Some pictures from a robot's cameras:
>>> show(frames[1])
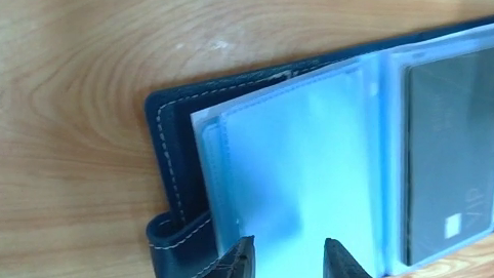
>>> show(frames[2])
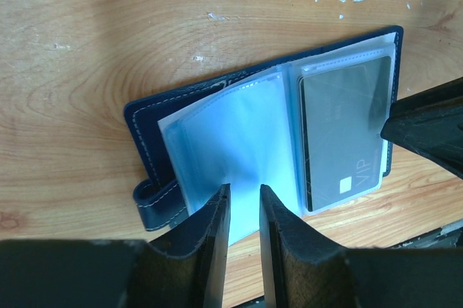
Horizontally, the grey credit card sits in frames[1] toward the right.
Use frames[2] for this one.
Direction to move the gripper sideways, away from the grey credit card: left.
